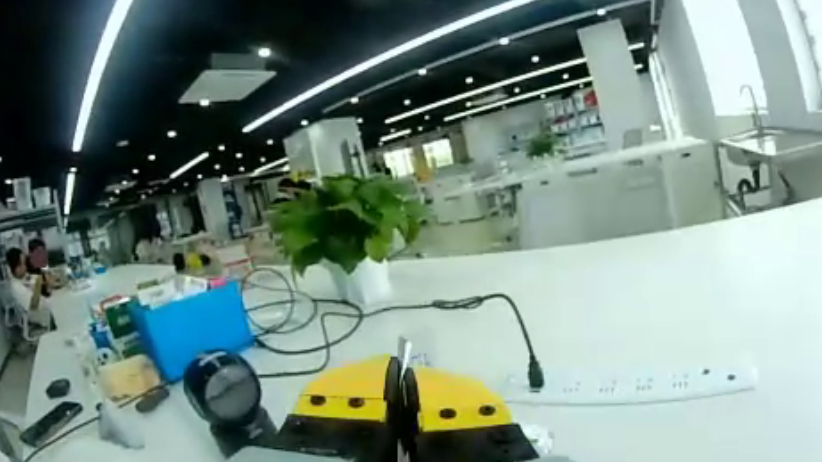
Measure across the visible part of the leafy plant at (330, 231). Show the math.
Actual span ≈ 28.3 cm
Endpoints: (286, 255), (399, 194)
Span in pixels = sqrt((399 - 286)^2 + (255 - 194)^2) = 128 px
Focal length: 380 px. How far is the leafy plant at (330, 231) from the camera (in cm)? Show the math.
Depth = focal length * actual span / span in pixels = 380 * 28.3 / 128 = 84.0 cm
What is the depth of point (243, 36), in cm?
331.3
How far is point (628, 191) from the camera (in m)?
0.893
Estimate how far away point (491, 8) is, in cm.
368.8
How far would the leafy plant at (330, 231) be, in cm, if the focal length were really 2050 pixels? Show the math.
Depth = focal length * actual span / span in pixels = 2050 * 28.3 / 128 = 453.2 cm
